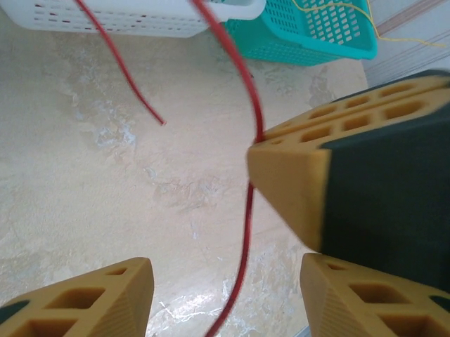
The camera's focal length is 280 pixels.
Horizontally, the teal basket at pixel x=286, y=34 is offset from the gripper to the right.
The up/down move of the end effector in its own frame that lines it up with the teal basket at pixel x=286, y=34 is 7 cm up.
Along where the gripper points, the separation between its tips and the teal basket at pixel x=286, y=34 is 27 cm.
